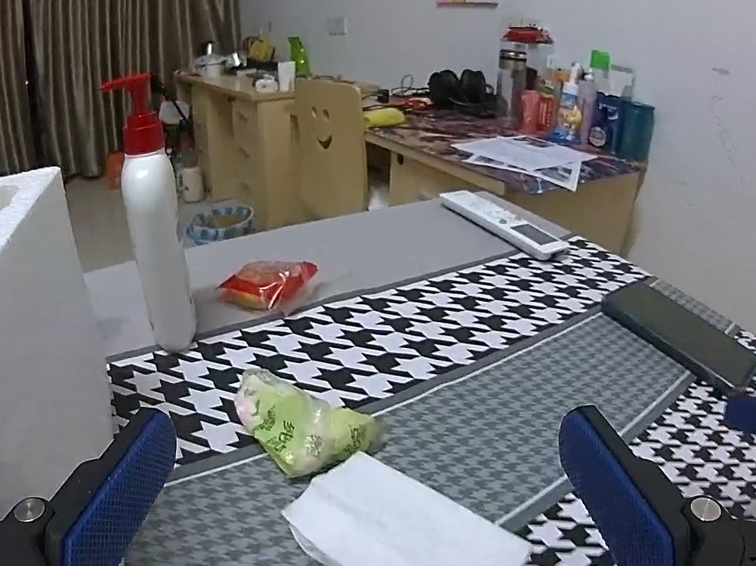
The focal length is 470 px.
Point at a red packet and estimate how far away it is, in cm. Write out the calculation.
Pixel: (269, 281)
Endpoints: (218, 286), (308, 286)
Size in the image = 308 − 218 = 90 px
True size ≈ 7.9 cm
Depth = focal length × true size / size in the image = 470 × 7.9 / 90 = 41.3 cm
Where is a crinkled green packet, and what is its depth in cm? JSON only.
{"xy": [306, 426], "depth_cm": 23.4}
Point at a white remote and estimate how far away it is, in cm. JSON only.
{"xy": [503, 222], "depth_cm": 52.2}
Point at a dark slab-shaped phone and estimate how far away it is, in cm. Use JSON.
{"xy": [679, 335], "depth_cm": 33.9}
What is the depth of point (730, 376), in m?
0.289
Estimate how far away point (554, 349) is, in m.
0.346
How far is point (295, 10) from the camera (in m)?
2.412
